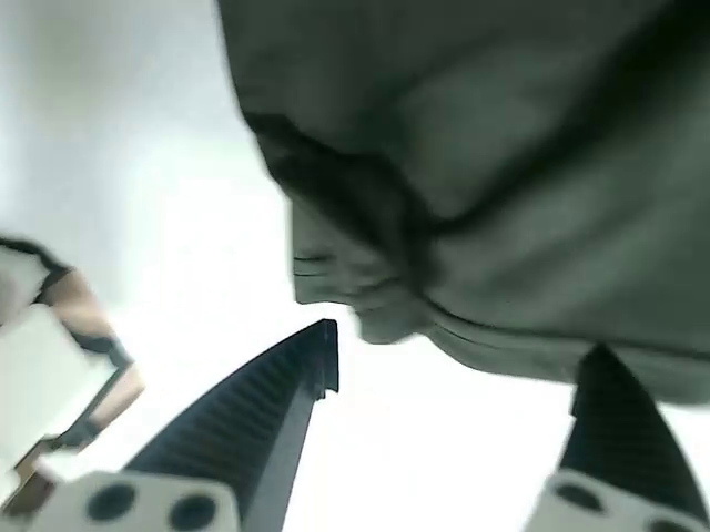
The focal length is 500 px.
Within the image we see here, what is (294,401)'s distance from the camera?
0.105 m

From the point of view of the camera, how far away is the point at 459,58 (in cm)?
14.0

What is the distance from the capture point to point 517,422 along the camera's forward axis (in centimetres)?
21.0

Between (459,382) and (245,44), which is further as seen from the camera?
(459,382)

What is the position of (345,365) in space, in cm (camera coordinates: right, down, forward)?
(-0.9, 4.2, 21.2)

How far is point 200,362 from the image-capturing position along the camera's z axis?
0.228m

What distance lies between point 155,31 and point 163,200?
0.059 meters

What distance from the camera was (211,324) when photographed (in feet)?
0.707

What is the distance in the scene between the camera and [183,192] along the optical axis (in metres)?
0.186

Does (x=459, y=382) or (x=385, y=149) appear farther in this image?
(x=459, y=382)

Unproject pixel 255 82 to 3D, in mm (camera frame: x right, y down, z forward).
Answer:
(-35, -59, 161)

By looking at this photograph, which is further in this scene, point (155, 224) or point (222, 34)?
point (155, 224)

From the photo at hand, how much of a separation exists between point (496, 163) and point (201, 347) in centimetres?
14.9

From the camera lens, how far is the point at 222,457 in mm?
85

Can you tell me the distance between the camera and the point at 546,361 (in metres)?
0.178

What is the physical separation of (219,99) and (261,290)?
7.5 centimetres

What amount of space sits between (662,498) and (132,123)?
18.3 cm

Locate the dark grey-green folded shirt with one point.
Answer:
[478, 166]
